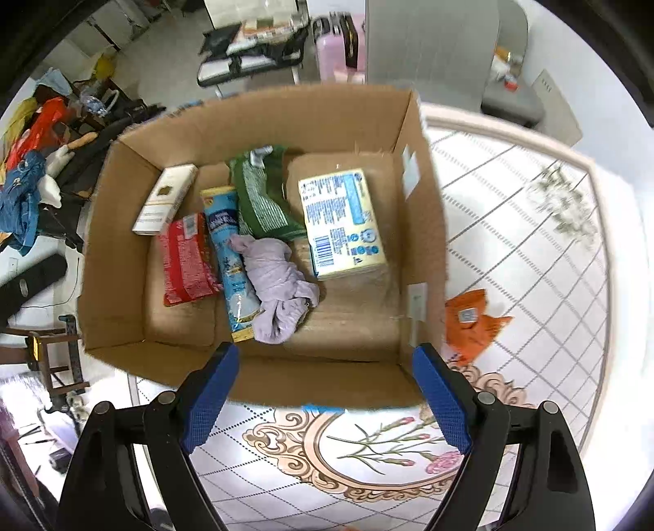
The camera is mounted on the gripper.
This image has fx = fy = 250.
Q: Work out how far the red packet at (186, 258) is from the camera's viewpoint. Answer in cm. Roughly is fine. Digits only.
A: 24
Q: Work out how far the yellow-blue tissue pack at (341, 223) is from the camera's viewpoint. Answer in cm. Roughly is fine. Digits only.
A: 21
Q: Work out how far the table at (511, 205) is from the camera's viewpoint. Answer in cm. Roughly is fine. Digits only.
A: 26
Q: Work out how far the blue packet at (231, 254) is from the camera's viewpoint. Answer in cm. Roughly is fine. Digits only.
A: 24
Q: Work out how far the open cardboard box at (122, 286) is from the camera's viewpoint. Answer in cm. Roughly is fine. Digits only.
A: 23
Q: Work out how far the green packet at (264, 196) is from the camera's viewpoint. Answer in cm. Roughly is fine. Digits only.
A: 23
